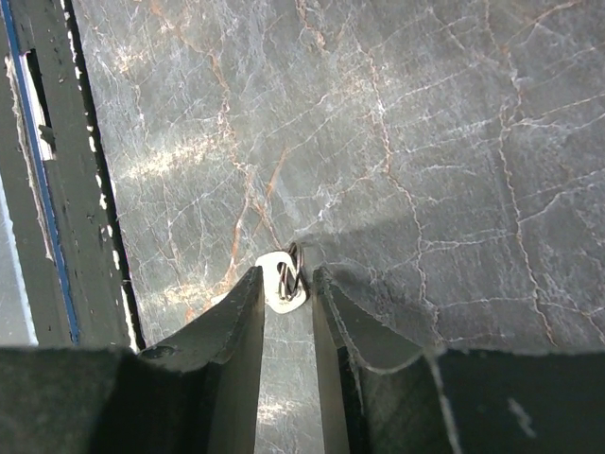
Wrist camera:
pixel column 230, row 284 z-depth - 0.184 meters.
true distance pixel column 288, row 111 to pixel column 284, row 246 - 0.053 meters.
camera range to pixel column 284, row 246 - 0.166 meters.
